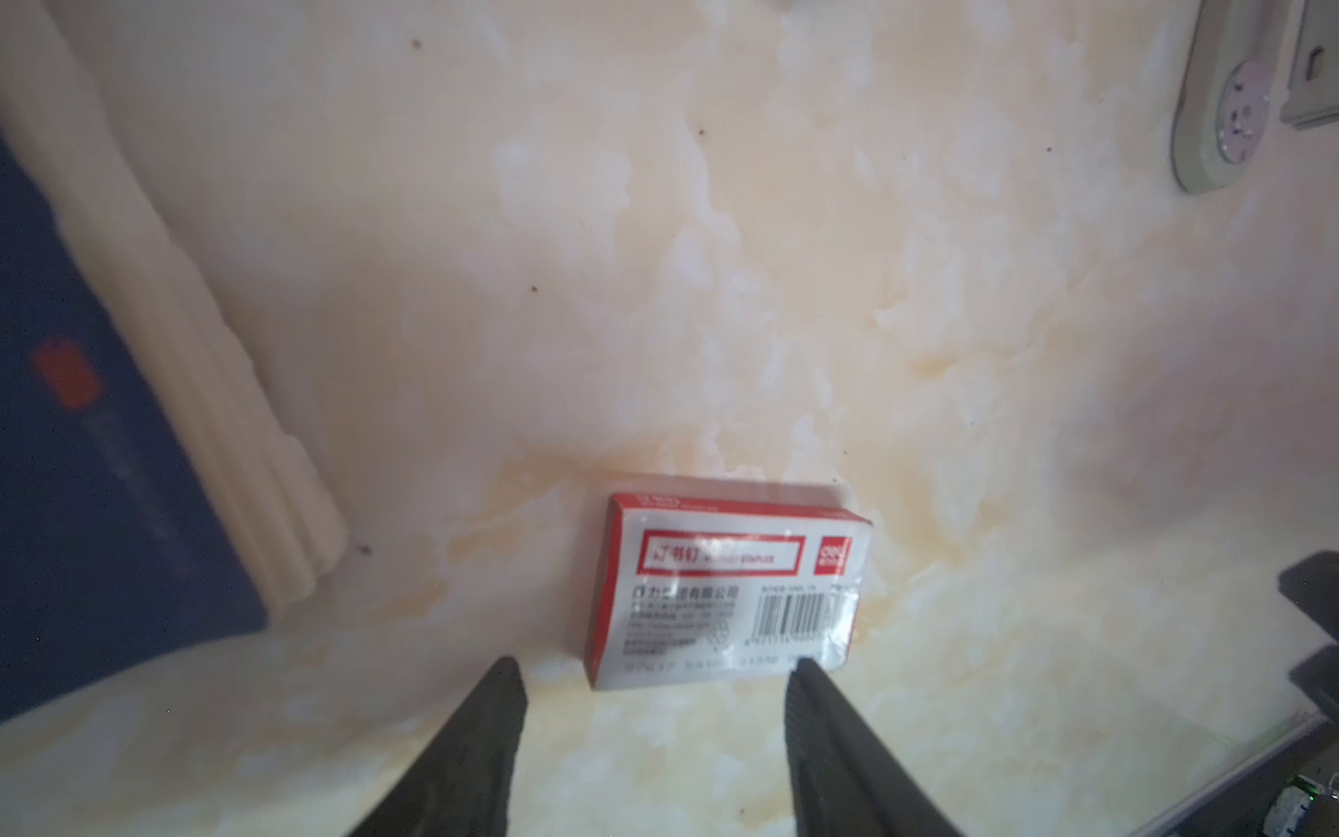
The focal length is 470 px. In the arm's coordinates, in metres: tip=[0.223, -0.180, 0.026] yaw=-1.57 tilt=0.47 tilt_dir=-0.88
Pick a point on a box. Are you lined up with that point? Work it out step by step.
Box: at (727, 594)
Going straight down, the gripper lands at: (631, 657)
Offset right in the picture ≈ 0.023 m
Offset up in the picture ≈ 0.010 m
Picture right, in the arm's axes = (cos(yaw), sin(yaw)) = (cos(-1.57), sin(-1.57)) = (0.001, -1.000)
Picture up, in the arm's axes = (-sin(yaw), cos(yaw)) = (1.000, 0.001)
Move = offset right × picture right + offset up × picture up = 0.023 × (0.001, -1.000) + 0.010 × (1.000, 0.001) = (0.010, -0.023) m
Target = tip + move = (0.223, -0.180) + (0.010, -0.023) = (0.233, -0.203) m
Distance to move = √(0.010² + (-0.023)²) = 0.025 m
Lined up (within 0.02 m)? 0.025 ≥ 0.02, so no
